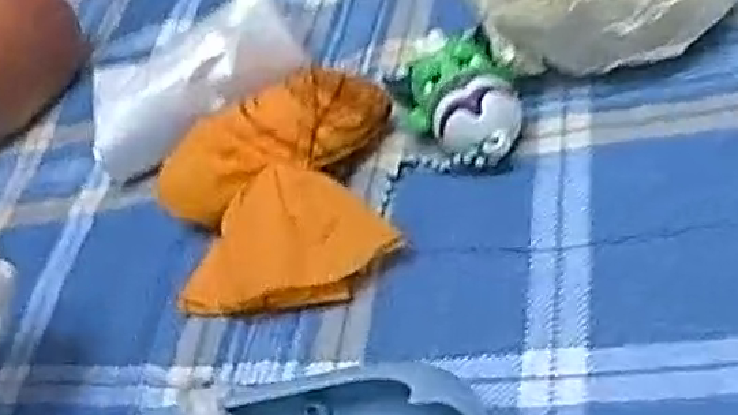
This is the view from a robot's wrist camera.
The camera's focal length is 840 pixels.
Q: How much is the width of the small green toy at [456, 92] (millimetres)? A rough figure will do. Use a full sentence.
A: In reality, the small green toy at [456, 92] is 26 mm wide.
